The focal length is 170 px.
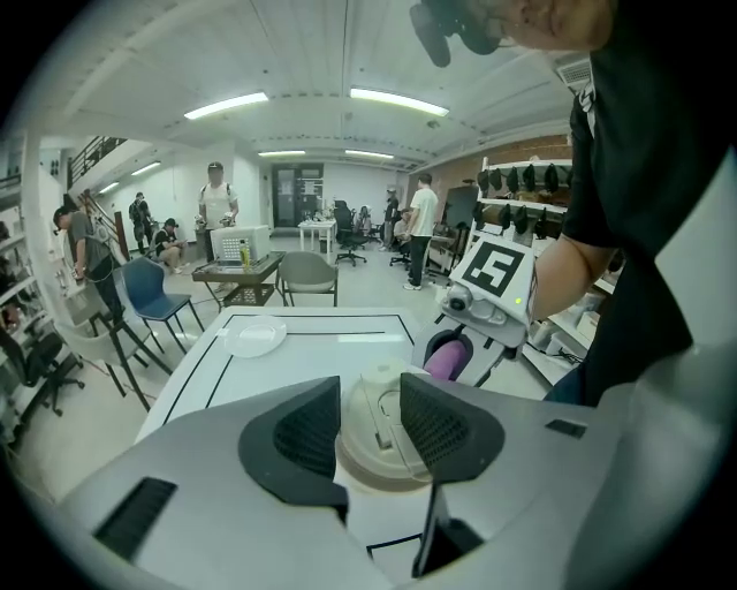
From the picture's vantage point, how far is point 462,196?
8.628 ft

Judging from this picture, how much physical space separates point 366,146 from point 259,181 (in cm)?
335.7

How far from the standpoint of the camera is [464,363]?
0.17 meters

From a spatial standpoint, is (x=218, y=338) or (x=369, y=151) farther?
(x=369, y=151)

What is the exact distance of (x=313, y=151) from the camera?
4094mm

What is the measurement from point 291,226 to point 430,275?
16.650 ft

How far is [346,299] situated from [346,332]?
6.524 feet

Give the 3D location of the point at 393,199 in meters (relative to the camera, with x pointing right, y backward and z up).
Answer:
(0.645, -4.350, 2.508)

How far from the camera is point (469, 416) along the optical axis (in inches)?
2.47

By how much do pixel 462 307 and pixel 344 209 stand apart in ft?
12.30

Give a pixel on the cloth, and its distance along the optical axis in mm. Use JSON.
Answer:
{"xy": [443, 357], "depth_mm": 172}

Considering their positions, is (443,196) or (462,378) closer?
(462,378)

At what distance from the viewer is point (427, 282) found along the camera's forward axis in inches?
123.27

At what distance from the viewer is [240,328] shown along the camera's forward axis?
401 mm

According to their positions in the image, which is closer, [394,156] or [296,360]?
[296,360]

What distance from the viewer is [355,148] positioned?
395.0 cm

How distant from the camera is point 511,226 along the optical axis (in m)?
1.55

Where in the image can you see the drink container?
(380, 428)

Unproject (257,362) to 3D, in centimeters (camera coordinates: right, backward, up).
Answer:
(-24.1, -32.4, -15.0)
